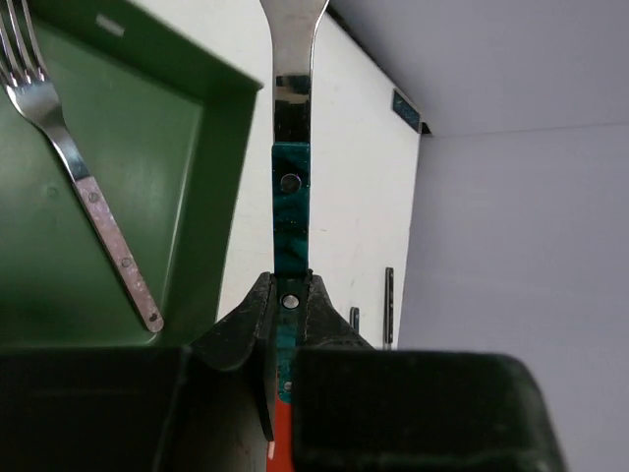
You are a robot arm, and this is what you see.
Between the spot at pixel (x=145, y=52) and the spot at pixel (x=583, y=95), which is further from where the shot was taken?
spot at pixel (x=583, y=95)

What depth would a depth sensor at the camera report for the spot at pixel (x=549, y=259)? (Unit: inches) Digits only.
22.5

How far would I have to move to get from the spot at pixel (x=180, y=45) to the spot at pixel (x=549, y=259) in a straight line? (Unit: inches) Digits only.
22.7

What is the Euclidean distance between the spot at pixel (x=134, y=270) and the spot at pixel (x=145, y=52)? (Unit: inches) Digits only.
5.4

